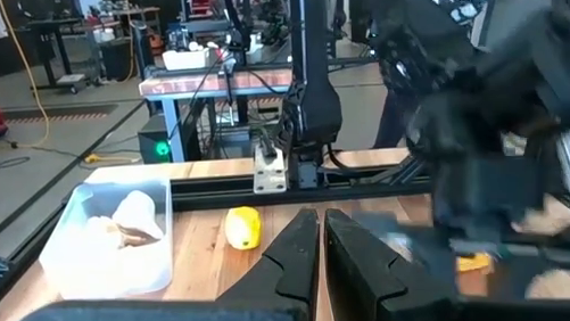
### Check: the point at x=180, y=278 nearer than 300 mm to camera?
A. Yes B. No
B.

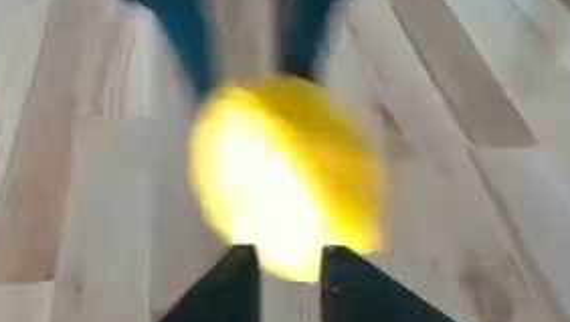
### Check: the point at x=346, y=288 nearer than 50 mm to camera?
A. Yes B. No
B.

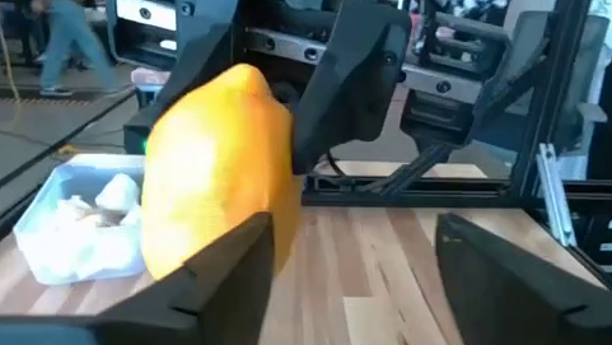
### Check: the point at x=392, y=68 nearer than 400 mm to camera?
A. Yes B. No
A.

